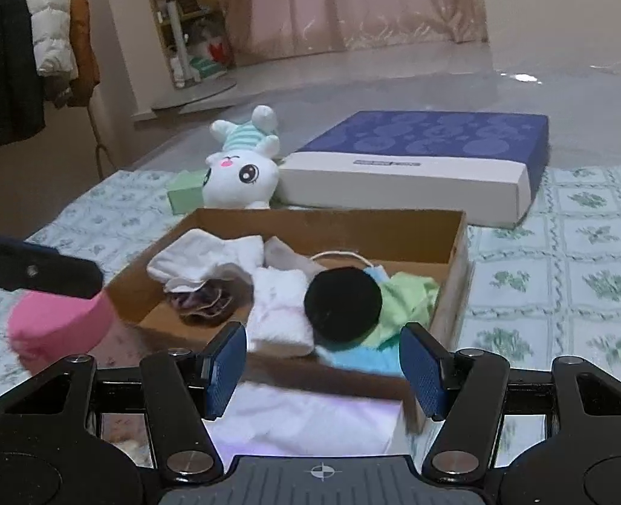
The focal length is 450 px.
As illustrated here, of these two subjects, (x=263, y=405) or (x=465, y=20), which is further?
(x=465, y=20)

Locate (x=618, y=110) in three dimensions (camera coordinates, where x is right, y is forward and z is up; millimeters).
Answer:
(611, 711, 272)

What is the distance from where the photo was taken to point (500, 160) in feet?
1.673

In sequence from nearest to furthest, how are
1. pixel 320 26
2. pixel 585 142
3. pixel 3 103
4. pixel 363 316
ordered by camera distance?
pixel 363 316, pixel 585 142, pixel 3 103, pixel 320 26

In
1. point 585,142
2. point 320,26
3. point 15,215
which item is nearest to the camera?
point 585,142

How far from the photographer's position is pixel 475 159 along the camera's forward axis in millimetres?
522

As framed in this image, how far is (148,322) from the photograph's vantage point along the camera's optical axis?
0.487m

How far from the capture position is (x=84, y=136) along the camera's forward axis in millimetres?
1636

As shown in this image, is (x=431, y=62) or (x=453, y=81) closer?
(x=453, y=81)

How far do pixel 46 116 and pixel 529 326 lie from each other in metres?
1.717

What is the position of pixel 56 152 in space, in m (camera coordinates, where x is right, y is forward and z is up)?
(-0.986, 1.522, 0.371)

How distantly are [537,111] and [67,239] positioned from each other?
924 millimetres

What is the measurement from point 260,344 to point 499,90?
0.872 metres

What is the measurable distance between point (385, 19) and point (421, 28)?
0.178m

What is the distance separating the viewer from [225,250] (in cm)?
47.8

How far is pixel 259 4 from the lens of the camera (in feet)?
6.880

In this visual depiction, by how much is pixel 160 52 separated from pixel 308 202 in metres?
1.671

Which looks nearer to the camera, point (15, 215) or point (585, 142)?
point (585, 142)

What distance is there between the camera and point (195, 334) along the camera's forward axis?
1.488 ft

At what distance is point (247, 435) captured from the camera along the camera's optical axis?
24.7cm

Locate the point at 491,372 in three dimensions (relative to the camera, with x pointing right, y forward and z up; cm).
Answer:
(3.7, 8.5, -2.5)

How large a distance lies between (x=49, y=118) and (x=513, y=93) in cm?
156.8

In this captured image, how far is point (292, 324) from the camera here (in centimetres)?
37.6
